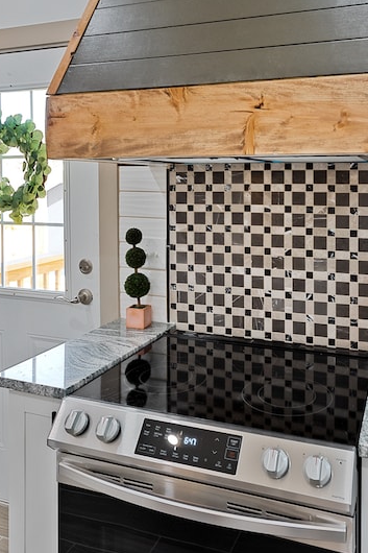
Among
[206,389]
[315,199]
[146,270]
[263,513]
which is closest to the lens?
[263,513]

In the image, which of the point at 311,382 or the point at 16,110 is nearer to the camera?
the point at 311,382

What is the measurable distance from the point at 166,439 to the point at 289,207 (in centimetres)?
92

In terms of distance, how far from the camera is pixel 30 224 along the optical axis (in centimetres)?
251

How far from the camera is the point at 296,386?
1545 mm

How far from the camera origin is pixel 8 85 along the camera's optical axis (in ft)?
8.00

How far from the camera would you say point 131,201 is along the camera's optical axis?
2172 mm

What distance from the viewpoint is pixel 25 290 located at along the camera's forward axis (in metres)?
2.54

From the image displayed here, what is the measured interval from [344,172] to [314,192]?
0.40 feet

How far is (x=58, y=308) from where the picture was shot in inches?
97.3

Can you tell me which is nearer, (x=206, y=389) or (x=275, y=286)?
(x=206, y=389)

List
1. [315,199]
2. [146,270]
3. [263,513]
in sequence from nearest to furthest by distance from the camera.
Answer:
[263,513], [315,199], [146,270]

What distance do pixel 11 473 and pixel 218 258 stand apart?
0.96 meters

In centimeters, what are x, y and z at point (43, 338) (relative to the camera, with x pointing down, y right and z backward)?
(27, -62, -252)

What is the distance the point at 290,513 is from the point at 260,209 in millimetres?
1049

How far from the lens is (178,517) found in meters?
1.31

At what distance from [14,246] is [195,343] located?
1.09 metres

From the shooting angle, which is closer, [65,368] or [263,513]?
[263,513]

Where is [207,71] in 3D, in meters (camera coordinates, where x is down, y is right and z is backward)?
(-0.53, 0.06, -1.38)

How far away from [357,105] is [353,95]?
3cm

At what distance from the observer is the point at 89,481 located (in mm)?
1433

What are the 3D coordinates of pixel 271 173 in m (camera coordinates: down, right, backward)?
(-0.36, 0.31, -1.88)

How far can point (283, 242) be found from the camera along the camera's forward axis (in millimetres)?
1883
